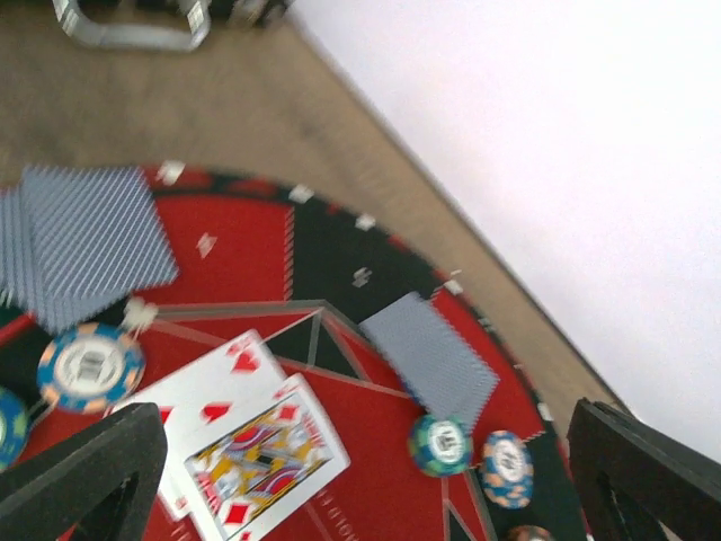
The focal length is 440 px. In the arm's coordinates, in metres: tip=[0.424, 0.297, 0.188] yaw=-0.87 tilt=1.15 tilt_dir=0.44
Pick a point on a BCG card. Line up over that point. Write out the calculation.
BCG card: pixel (249, 468)
Where the gripper would land: (200, 516)
Gap right in the picture ≈ 0.019 m
Gap up in the picture ≈ 0.023 m
Picture right, in the arm's axes = (cos(yaw), sin(yaw)) = (cos(-0.87), sin(-0.87)) = (0.645, -0.764)
Picture up, in the arm's axes = (-sin(yaw), cos(yaw)) = (0.764, 0.645)
Move = gap right × picture right + gap up × picture up = 0.019 × (0.645, -0.764) + 0.023 × (0.764, 0.645) = (0.030, 0.000) m
New position = tip + move = (0.424, 0.297) + (0.030, 0.000) = (0.454, 0.297) m
Distance to move = √(0.030² + 0.000²) = 0.030 m
Lined up to begin with (within 0.02 m)? 0.030 ≥ 0.02, so no
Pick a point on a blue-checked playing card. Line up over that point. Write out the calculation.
Blue-checked playing card: pixel (101, 242)
Where the gripper would land: (200, 516)
Gap right in the picture ≈ -0.085 m
Gap up in the picture ≈ 0.124 m
Picture right, in the arm's axes = (cos(yaw), sin(yaw)) = (cos(-0.87), sin(-0.87)) = (0.645, -0.764)
Picture up, in the arm's axes = (-sin(yaw), cos(yaw)) = (0.764, 0.645)
Move = gap right × picture right + gap up × picture up = -0.085 × (0.645, -0.764) + 0.124 × (0.764, 0.645) = (0.040, 0.145) m
New position = tip + move = (0.424, 0.297) + (0.040, 0.145) = (0.464, 0.442) m
Distance to move = √(0.040² + 0.145²) = 0.150 m
Lined up to begin with (within 0.02 m)? 0.150 ≥ 0.02, so no
